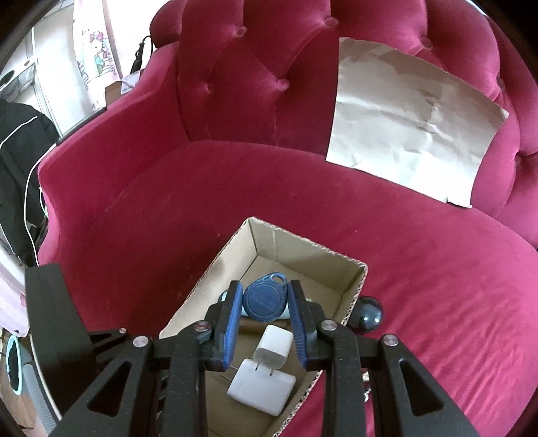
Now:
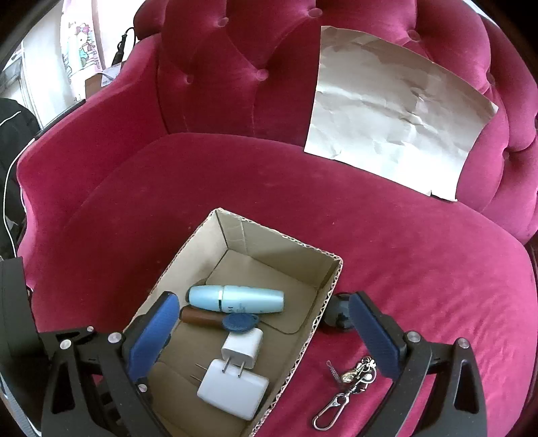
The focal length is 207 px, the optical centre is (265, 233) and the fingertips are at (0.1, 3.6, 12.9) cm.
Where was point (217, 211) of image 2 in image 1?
[250, 220]
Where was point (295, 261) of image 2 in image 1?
[322, 267]
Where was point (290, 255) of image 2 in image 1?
[317, 262]
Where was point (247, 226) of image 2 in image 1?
[279, 234]
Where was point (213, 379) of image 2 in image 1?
[243, 377]
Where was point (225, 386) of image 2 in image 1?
[256, 383]
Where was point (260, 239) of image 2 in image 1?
[290, 246]
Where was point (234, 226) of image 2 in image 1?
[266, 234]
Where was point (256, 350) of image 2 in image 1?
[288, 350]
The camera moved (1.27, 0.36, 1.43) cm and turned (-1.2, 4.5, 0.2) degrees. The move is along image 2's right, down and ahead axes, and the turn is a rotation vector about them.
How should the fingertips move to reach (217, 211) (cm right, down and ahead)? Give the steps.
Same point in image 1: (250, 220)
Lens distortion: too large to triangulate
Depth by eye ≈ 18.1 cm
Right of the camera ≈ -4.4 cm
Down from the camera ≈ -1.9 cm
From the fingertips = (right, down, depth) - fingertips = (-4.4, -1.9, 18.1) - (0.1, 3.6, 12.9) = (-4.5, -5.5, 5.2) cm
Would the fingertips close on that exact spot? no
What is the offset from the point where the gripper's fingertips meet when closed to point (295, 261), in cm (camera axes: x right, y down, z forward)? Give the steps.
Same point in image 1: (322, 267)
Lens distortion: too large to triangulate
Depth by eye ≈ 18.1 cm
Right of the camera = (x - centre x) * depth / focal length = (295 - 265) * 18.1 / 207 = 2.6 cm
Down from the camera = (y - centre y) * depth / focal length = (261 - 233) * 18.1 / 207 = 2.4 cm
From the fingertips = (right, down, depth) - fingertips = (2.6, 2.4, 18.1) - (0.1, 3.6, 12.9) = (2.5, -1.2, 5.2) cm
Would the fingertips close on that exact spot? no
